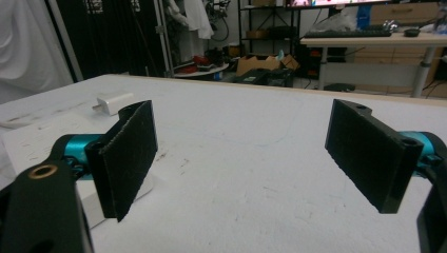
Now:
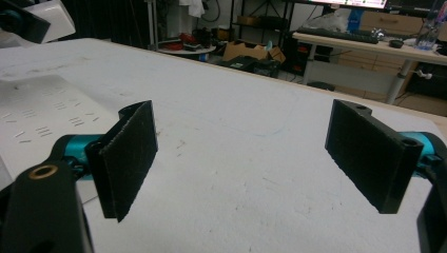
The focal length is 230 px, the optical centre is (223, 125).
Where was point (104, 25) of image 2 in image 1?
[122, 60]
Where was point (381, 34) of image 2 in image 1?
[394, 25]
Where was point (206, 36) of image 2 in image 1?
[218, 55]
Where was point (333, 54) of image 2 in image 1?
[348, 53]
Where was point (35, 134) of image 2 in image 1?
hidden
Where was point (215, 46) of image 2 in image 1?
[228, 64]
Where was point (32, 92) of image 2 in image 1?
[52, 130]
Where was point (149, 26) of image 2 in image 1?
[163, 55]
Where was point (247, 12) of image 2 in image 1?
[255, 26]
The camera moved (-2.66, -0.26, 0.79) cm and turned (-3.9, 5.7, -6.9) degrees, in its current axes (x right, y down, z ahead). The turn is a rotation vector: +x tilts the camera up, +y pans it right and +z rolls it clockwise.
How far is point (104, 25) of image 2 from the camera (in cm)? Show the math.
In image 1: (122, 60)
Lens distortion: small
Without the rotation = (122, 60) rotated by (3.9, -5.7, 6.9) degrees = (101, 25)
Parallax in x = 101 - 104 = -3 px, too small to triangulate
Depth ≈ 171.8 cm
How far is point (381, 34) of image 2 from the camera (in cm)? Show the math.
In image 1: (394, 25)
Lens distortion: small
Without the rotation = (394, 25) rotated by (3.9, -5.7, 6.9) degrees = (376, 33)
Parallax in x = 376 - 381 = -5 px, too small to triangulate
Depth ≈ 134.4 cm
